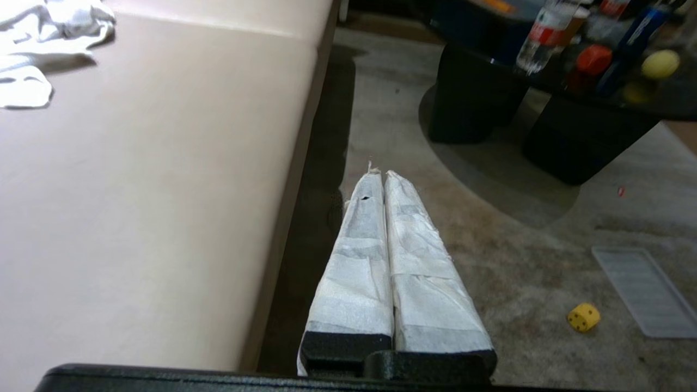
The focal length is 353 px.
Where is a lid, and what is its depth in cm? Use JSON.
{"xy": [639, 288], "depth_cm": 97.1}
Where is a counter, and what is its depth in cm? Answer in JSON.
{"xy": [670, 103], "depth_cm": 79.5}
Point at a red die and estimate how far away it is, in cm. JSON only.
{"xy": [593, 58], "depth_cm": 81.6}
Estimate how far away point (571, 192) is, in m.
1.231
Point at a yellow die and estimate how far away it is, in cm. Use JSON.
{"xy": [583, 317], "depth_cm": 83.1}
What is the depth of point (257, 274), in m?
0.371
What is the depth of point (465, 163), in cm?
125.4
